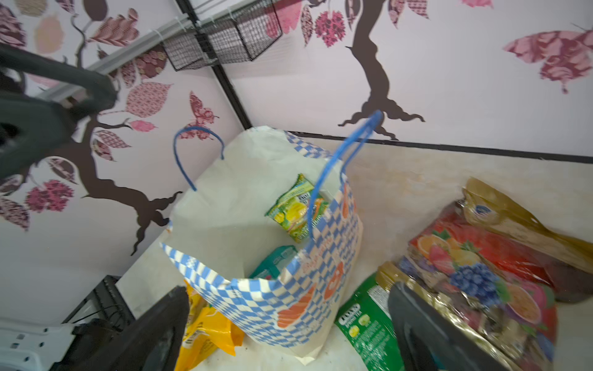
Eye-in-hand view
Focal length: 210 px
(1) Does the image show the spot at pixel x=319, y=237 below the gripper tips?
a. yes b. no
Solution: b. no
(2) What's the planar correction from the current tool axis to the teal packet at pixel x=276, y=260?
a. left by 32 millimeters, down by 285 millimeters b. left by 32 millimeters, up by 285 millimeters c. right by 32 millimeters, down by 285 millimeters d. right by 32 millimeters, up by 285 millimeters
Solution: a. left by 32 millimeters, down by 285 millimeters
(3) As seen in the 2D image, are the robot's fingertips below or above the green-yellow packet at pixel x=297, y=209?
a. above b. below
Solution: b. below
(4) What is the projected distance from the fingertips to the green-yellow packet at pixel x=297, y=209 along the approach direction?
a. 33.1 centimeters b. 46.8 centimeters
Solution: a. 33.1 centimeters
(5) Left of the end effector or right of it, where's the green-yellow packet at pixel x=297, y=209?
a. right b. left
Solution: a. right
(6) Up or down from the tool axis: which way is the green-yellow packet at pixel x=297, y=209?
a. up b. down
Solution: b. down
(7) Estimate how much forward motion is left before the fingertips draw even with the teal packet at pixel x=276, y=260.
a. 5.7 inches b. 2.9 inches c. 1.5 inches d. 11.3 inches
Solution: d. 11.3 inches
